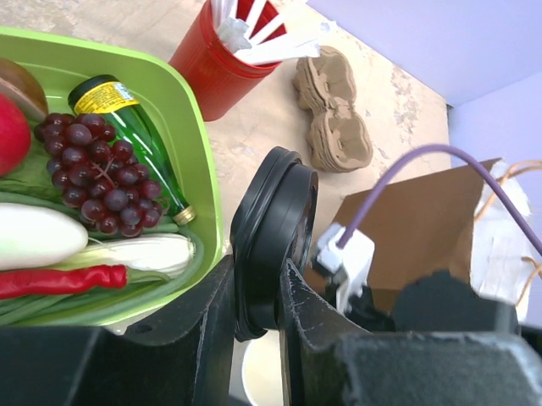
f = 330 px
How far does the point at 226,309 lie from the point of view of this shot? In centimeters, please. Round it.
11 centimetres
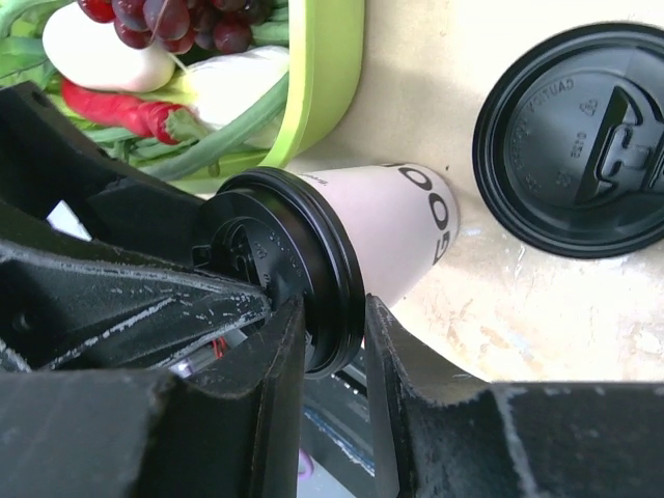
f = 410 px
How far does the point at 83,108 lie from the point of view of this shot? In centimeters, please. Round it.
30 centimetres
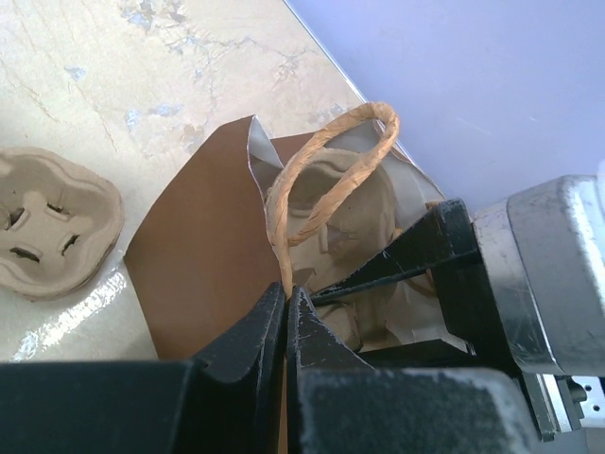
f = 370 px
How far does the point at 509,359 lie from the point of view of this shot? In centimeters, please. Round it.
14 centimetres
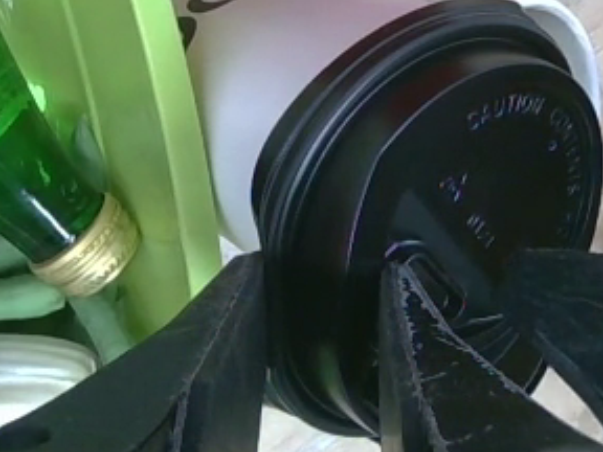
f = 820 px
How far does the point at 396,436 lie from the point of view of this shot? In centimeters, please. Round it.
9 centimetres
